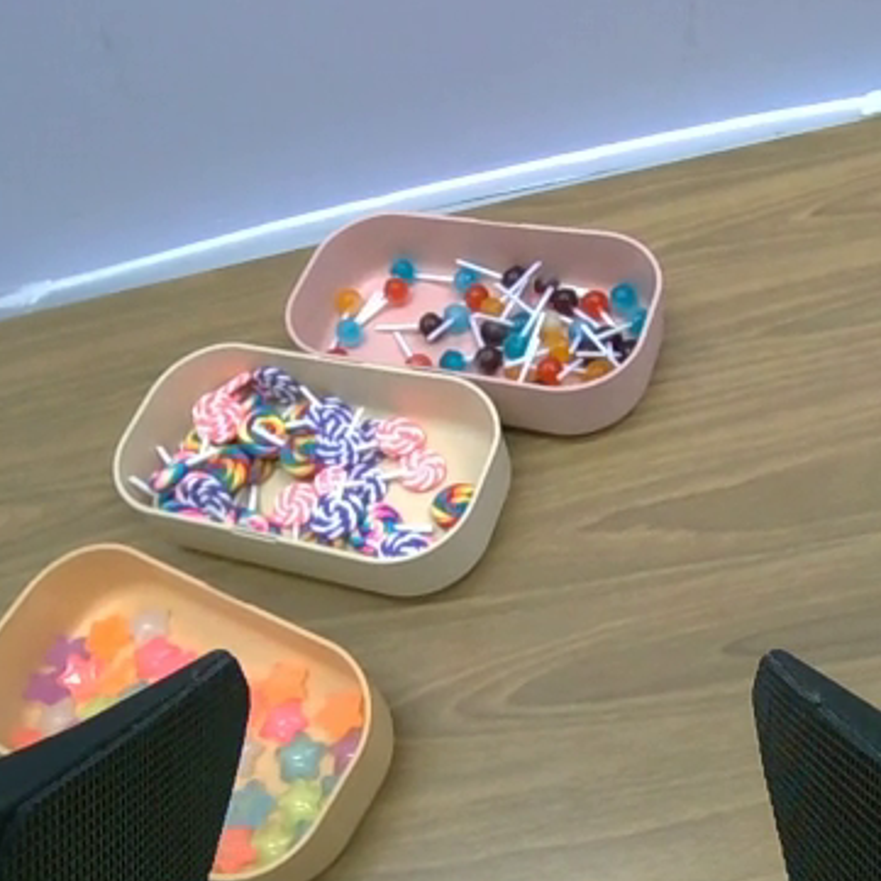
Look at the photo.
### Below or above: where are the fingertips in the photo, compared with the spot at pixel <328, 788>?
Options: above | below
above

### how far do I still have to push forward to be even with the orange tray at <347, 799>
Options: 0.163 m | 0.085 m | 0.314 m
0.085 m

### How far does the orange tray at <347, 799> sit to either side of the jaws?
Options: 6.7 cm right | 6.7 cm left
6.7 cm left

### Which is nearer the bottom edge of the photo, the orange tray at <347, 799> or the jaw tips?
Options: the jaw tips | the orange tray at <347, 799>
the orange tray at <347, 799>

